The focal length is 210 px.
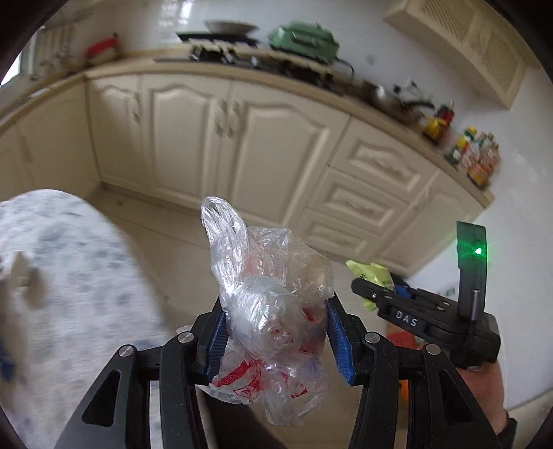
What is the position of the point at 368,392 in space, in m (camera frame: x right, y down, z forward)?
(0.027, 0.045, 0.048)

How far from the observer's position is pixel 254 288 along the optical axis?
96 mm

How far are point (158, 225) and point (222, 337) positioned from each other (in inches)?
42.64

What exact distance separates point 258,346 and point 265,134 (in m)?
0.716

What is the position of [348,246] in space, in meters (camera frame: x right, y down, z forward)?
(0.345, 0.027, 1.014)

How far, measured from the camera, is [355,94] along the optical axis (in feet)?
2.350

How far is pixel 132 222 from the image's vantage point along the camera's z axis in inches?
37.53

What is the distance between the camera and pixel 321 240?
1.020 metres

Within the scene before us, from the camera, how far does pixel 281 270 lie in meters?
0.109

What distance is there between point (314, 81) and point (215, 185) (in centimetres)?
59.0

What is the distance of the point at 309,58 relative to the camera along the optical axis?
633mm

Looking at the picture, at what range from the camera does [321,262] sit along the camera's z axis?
0.117 m

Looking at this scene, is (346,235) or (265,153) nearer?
(265,153)

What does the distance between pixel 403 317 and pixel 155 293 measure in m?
0.227

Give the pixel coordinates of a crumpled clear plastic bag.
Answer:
[273, 297]

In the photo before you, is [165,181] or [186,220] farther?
[186,220]

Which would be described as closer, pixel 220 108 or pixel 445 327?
pixel 445 327

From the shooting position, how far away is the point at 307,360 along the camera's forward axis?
3.85 inches
